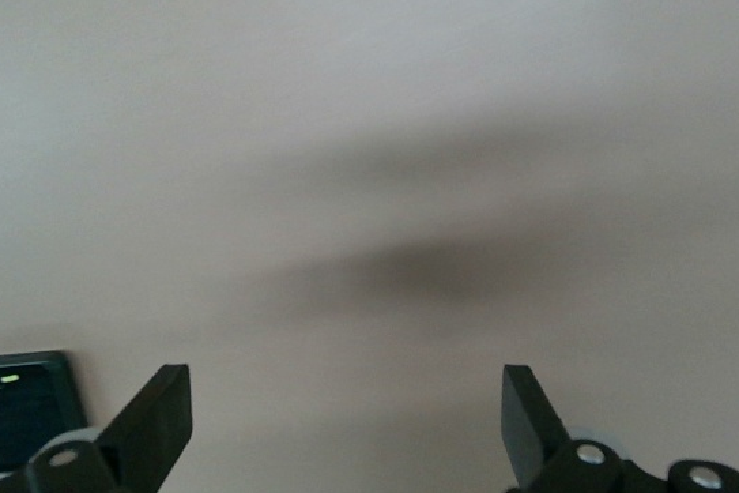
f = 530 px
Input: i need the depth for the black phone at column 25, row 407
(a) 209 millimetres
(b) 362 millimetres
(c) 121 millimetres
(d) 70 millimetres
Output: (b)
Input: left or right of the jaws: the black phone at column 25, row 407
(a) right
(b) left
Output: (b)
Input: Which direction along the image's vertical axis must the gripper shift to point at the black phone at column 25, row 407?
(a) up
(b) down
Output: (b)
